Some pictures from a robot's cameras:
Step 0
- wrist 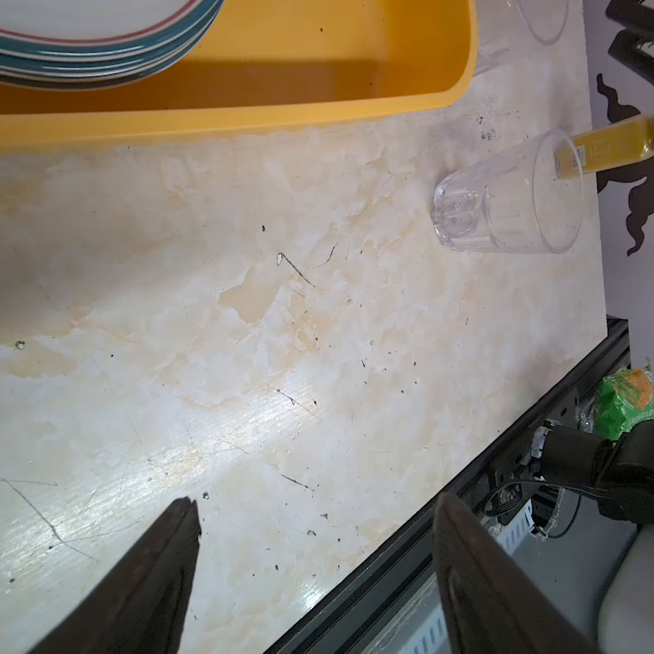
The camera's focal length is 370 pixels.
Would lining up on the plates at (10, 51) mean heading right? No.
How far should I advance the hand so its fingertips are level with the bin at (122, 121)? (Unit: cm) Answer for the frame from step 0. Along the gripper's pointing direction, the bin at (122, 121) lies ahead of the fingertips by 7.9 centimetres.
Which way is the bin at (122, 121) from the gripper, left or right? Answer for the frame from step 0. Relative to my fingers, the bin at (122, 121) is on my left.
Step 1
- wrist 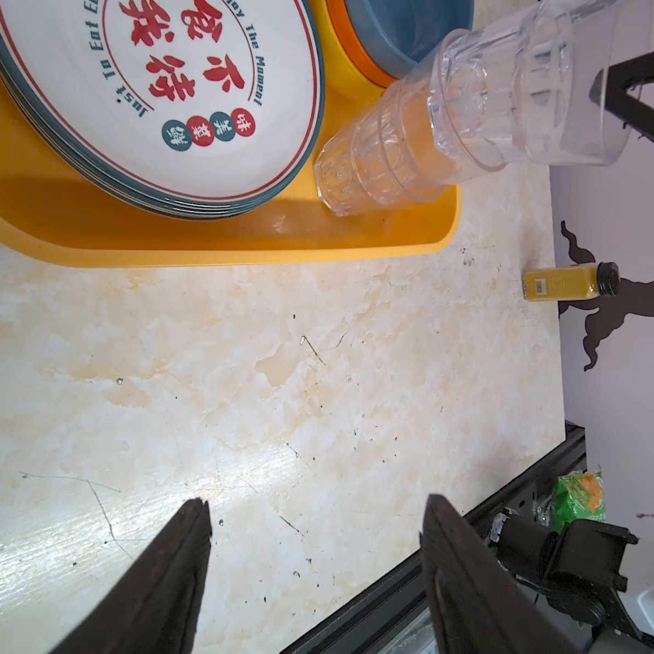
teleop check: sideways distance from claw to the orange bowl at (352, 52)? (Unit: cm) The lateral offset of the orange bowl at (352, 52) from the gripper fingertips is 3.4 centimetres to the right.
